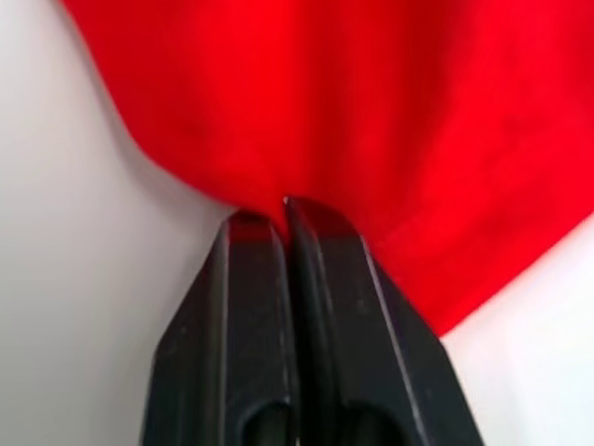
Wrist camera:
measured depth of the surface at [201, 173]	9.5 cm
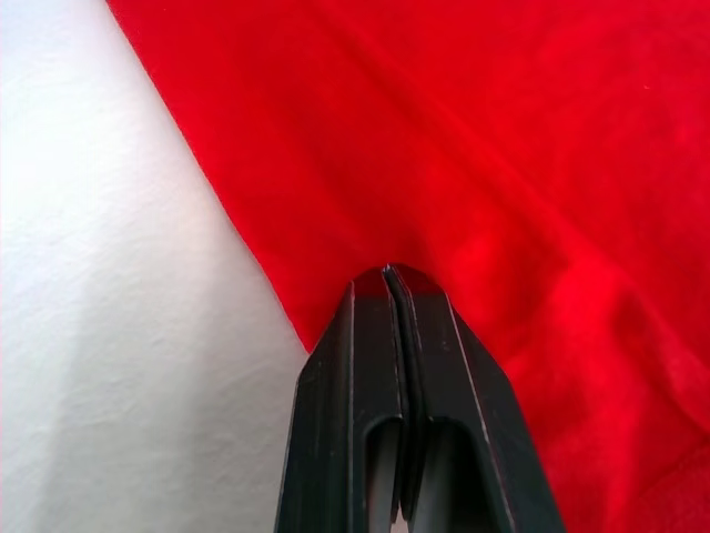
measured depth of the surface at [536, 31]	12.4 cm
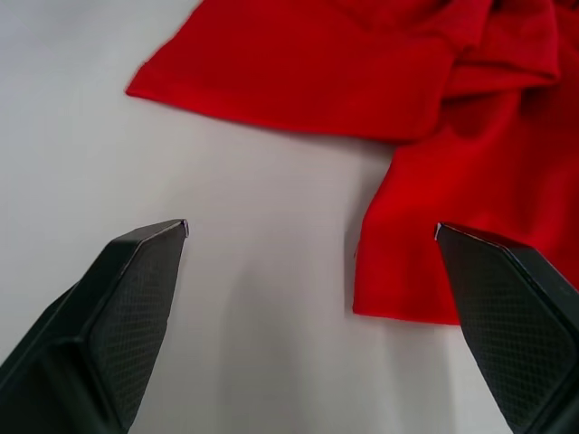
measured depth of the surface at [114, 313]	6.1 cm
